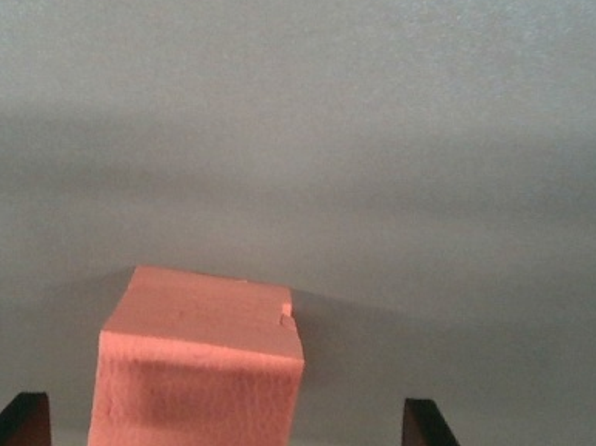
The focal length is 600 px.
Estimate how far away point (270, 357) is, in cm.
16.4
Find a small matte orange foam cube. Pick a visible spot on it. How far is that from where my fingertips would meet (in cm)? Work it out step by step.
Where the fingertips would meet: pixel (226, 431), depth ≈ 16.4 cm
Small matte orange foam cube: pixel (199, 352), depth ≈ 16.4 cm
Forward = object depth - fingertip depth = 16.4 - 16.4 = 0.0 cm
Right of the fingertips ≈ -0.7 cm
Down from the fingertips ≈ -2.2 cm
Distance = sqrt(forward^2 + right^2 + down^2) = sqrt(0.0^2 + (-0.7)^2 + (-2.2)^2) = 2.3 cm
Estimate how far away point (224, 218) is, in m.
0.221
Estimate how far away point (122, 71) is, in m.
0.210
